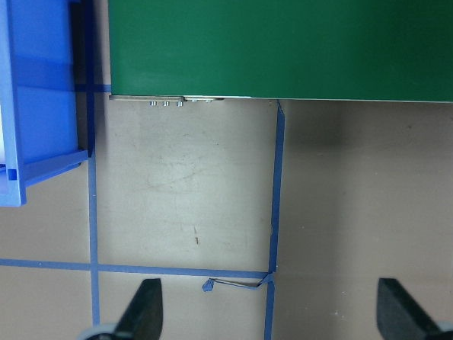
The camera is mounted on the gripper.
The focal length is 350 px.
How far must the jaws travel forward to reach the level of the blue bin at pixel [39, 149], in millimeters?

208 millimeters.

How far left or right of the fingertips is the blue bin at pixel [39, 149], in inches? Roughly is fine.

Left 9 inches.

